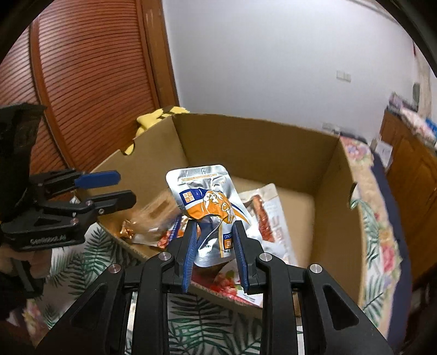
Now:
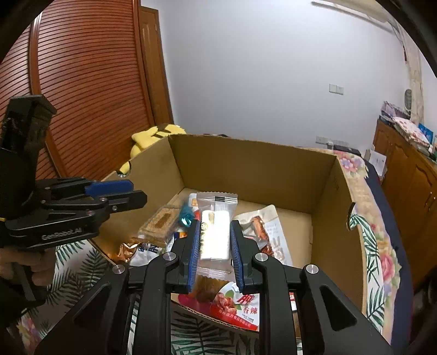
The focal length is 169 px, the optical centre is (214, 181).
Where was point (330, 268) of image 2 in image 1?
[330, 251]
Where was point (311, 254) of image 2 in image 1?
[312, 236]
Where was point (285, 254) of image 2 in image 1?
[284, 234]
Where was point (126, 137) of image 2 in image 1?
[131, 119]
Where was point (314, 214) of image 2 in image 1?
[317, 195]
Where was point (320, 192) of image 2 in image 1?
[322, 173]
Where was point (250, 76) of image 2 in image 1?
[257, 59]
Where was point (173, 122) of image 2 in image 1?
[179, 104]
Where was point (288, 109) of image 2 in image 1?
[295, 93]
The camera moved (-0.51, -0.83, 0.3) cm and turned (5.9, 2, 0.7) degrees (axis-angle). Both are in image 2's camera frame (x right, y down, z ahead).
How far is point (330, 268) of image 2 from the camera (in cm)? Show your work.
Match in image 1: (330, 251)
Lens distortion: too large to triangulate
Depth ≈ 12.8 cm
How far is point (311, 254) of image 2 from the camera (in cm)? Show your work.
Match in image 1: (312, 236)
Lens distortion: too large to triangulate
Depth ≈ 20.5 cm
